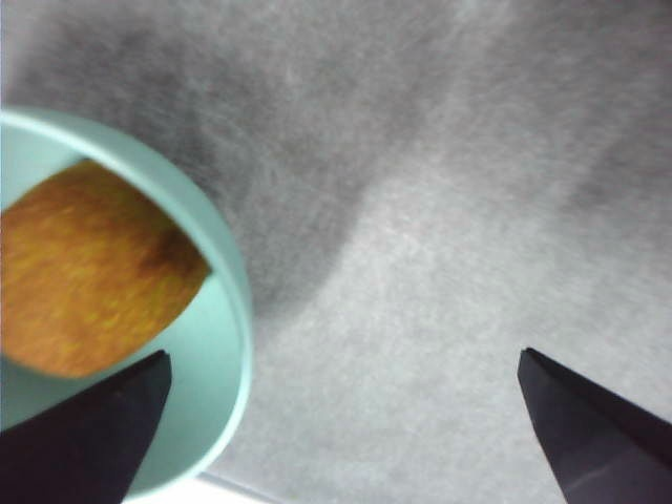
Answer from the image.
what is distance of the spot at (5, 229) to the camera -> 123 mm.
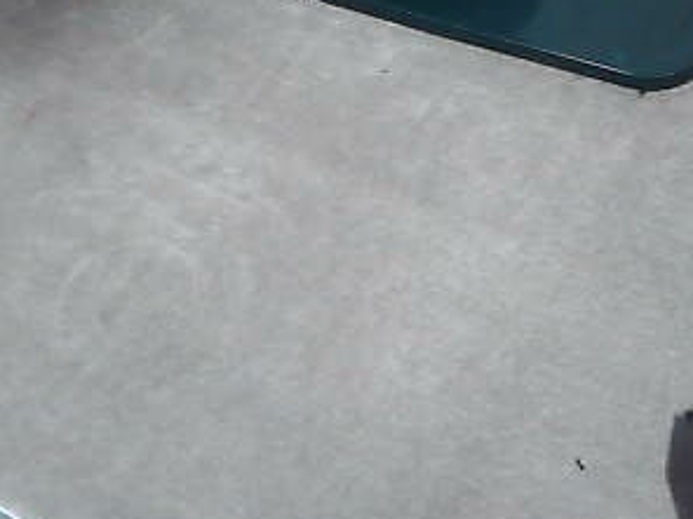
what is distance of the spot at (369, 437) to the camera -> 376 mm.
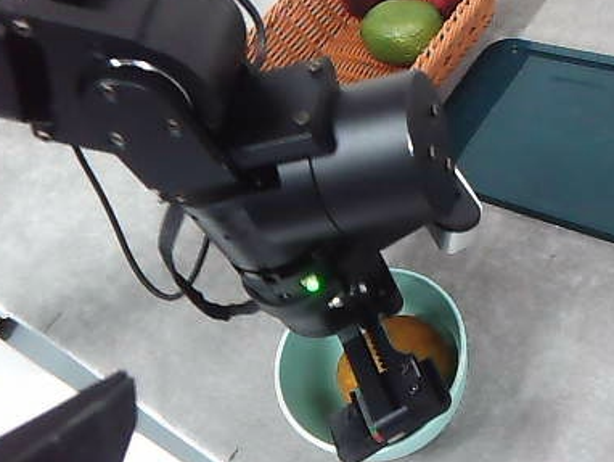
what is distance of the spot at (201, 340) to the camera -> 551 mm.
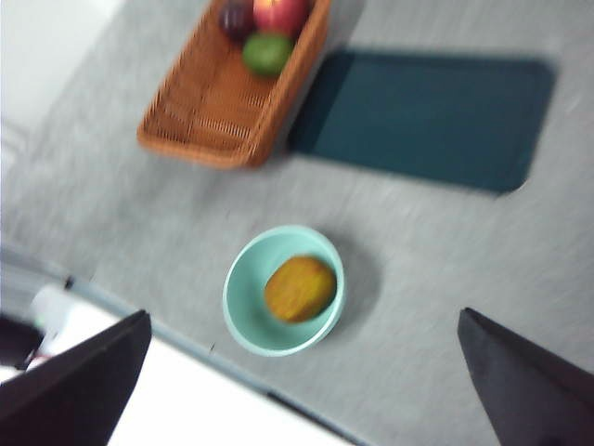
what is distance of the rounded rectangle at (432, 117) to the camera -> 449 mm.
